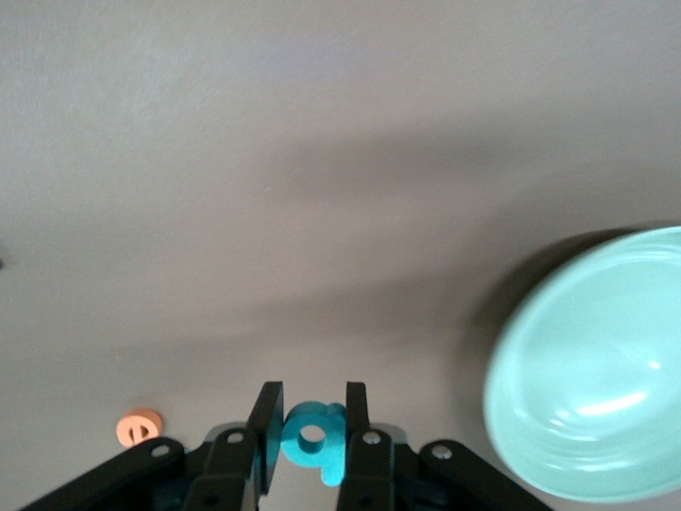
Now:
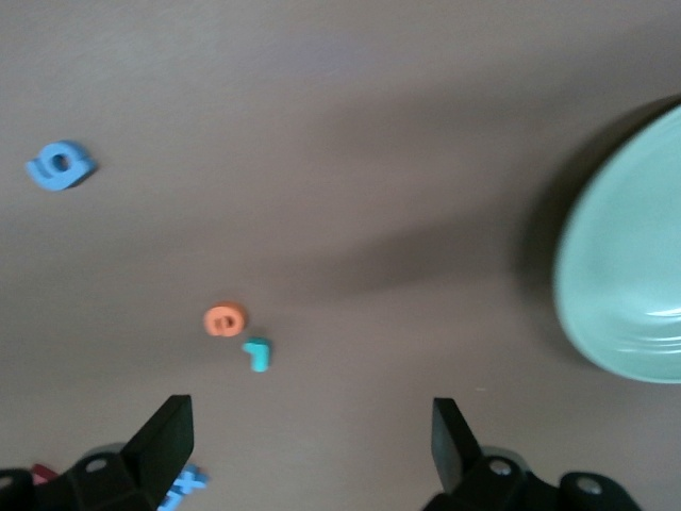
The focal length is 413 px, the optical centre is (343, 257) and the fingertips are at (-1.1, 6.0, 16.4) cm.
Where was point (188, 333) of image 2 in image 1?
[99, 441]
